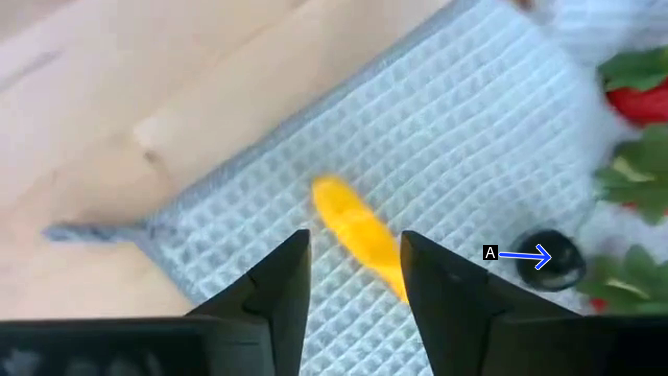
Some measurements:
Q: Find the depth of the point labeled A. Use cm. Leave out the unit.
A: 13.6
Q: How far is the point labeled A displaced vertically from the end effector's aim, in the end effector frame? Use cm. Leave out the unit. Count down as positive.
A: +1.8
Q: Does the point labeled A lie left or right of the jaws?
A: right
